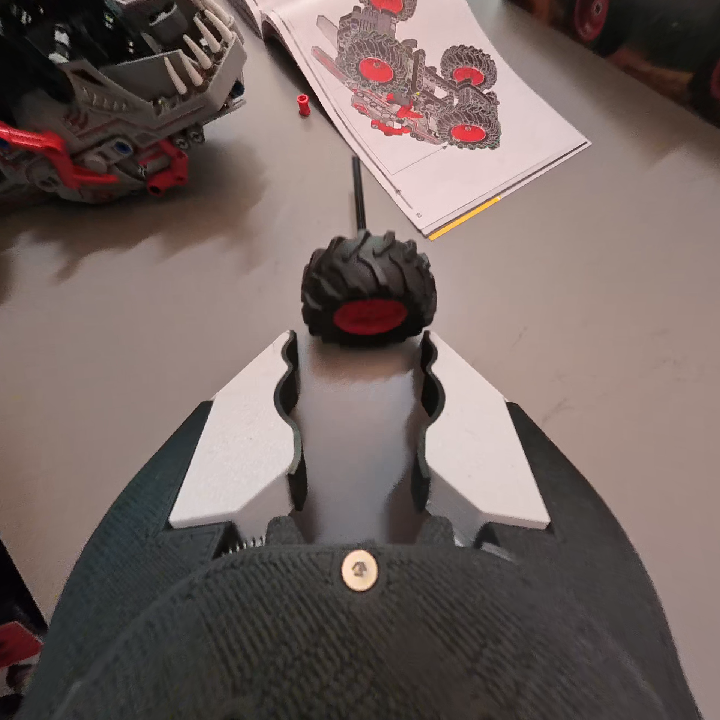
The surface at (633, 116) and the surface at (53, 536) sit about 391 mm from each other.
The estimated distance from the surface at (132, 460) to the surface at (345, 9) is 291 mm.
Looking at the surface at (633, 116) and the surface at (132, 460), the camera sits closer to the surface at (132, 460).
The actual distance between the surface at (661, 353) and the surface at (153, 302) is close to 263 mm.
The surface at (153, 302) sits 158 mm from the camera.
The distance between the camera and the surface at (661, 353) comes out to 154 mm.
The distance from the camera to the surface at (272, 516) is 69 mm.
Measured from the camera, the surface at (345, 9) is 193 mm away.
